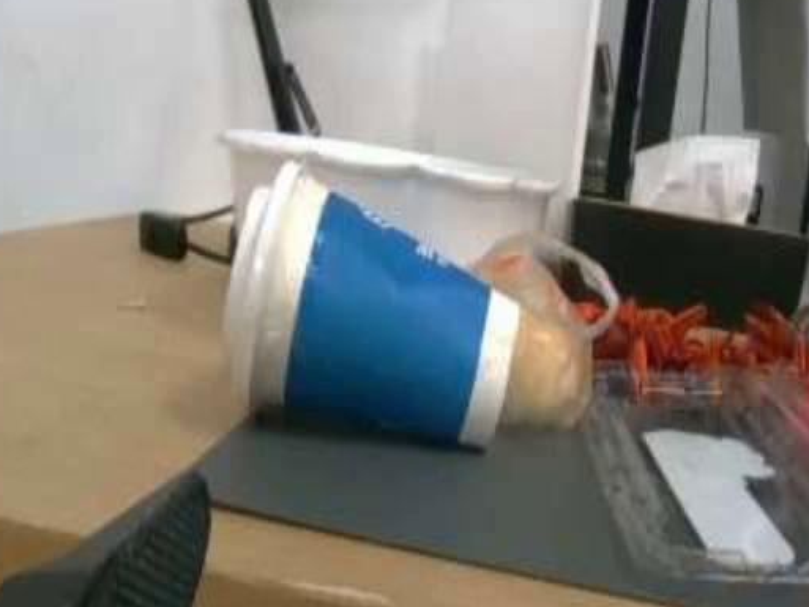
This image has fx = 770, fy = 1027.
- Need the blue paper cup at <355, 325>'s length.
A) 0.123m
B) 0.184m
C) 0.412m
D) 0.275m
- A
